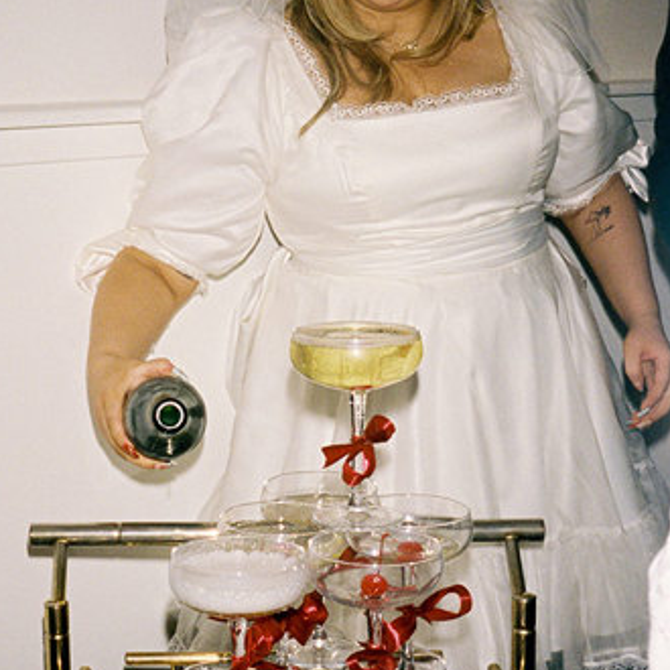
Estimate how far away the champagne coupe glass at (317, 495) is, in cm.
127.1
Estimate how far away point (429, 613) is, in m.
1.120
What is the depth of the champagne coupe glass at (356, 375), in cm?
119.9
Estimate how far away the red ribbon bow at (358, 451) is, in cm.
112.8
